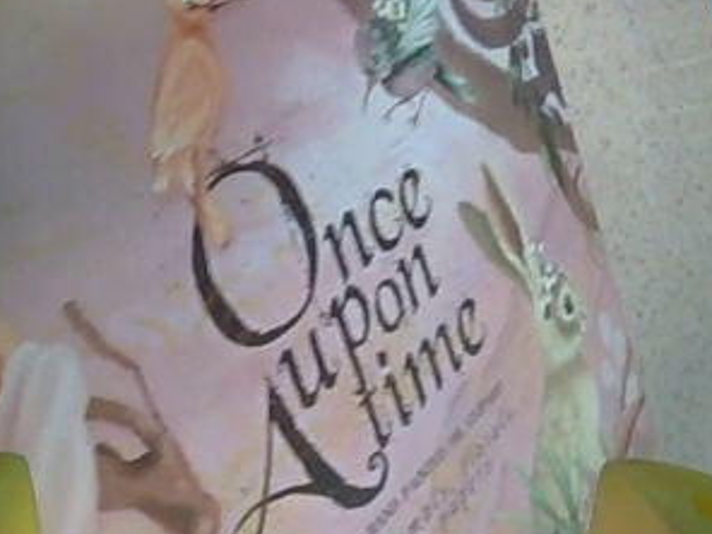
Question: Distance of pixel x=325, y=357 from camera < 300 millimeters?
Answer: yes

Question: Need depth of pixel x=61, y=176 from the camera. I need it in millimetres.
Answer: 111

Question: What depth would a depth sensor at the camera report for pixel x=39, y=241? I need it in millimetres.
Answer: 109

Question: If I drew a straight line from pixel x=325, y=357 to pixel x=116, y=198, how long would it be? I need it in millimetres.
Answer: 47

Question: Quick one: depth of pixel x=323, y=246? I need it in millimetres.
Answer: 150

Question: How far is pixel x=674, y=515 away from pixel x=342, y=407? I need it in millimetres.
Answer: 78

